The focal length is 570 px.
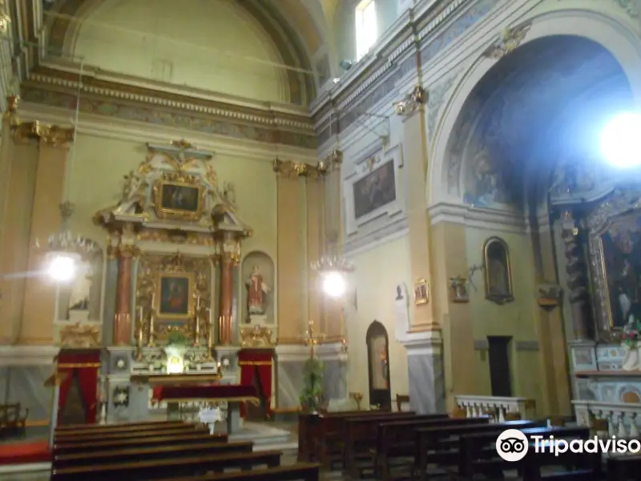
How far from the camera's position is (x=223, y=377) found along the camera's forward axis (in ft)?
38.5

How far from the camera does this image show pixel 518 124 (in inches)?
394

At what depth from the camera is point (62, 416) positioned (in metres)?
10.5

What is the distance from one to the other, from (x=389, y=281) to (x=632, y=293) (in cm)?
413

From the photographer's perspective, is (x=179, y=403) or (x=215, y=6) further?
(x=215, y=6)

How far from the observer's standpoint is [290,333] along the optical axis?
1303cm

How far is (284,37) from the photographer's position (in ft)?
48.0

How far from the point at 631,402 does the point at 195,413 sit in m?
7.02

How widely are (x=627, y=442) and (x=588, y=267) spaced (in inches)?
219

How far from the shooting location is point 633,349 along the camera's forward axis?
28.0ft

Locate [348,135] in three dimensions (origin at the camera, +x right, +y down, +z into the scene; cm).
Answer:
(63, -240, 1301)

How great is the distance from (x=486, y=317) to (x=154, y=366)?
6.52m

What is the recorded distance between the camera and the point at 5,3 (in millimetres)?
8195

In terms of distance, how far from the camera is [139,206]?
12.1 metres

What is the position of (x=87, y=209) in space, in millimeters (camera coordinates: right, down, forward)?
(-4886, -647, 11834)

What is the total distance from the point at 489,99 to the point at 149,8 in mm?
8482

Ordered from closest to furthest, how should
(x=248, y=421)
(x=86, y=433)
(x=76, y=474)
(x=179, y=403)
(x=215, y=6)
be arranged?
(x=76, y=474) → (x=86, y=433) → (x=179, y=403) → (x=248, y=421) → (x=215, y=6)

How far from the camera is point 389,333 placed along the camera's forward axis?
1090cm

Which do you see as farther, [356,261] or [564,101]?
[356,261]

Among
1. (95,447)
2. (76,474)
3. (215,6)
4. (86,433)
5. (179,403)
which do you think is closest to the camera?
(76,474)

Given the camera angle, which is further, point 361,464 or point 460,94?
point 460,94

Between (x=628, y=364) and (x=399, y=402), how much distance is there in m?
3.66

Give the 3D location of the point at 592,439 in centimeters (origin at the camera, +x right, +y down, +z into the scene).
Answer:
(251, 184, 524)
